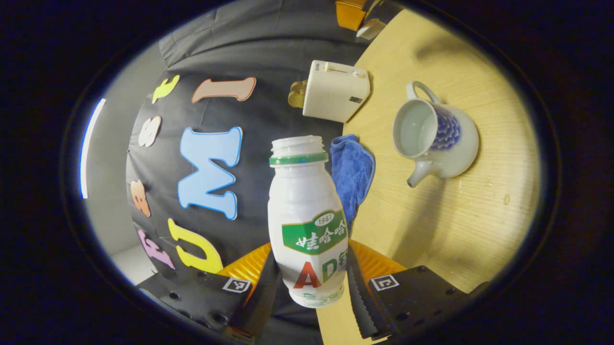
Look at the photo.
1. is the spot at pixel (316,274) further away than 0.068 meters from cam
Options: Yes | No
Yes
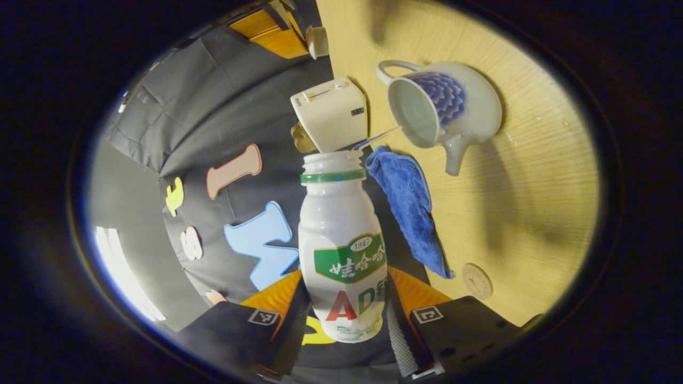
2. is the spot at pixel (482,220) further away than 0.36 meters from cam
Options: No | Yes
No
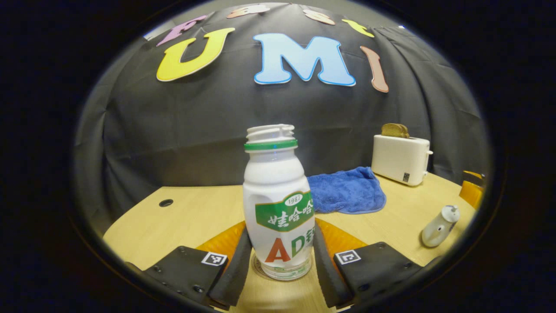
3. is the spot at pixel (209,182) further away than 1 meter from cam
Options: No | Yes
No
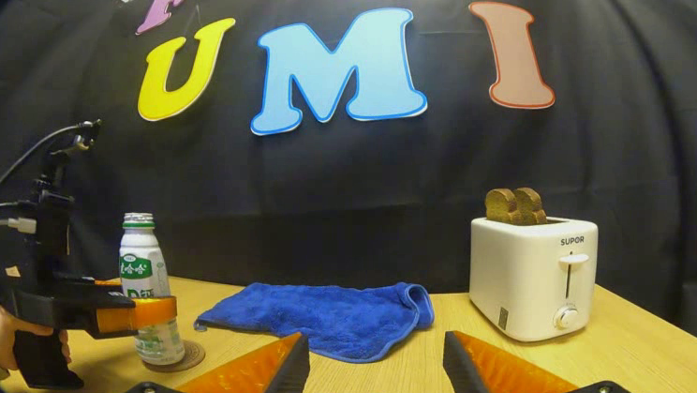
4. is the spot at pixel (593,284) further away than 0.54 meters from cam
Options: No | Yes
No
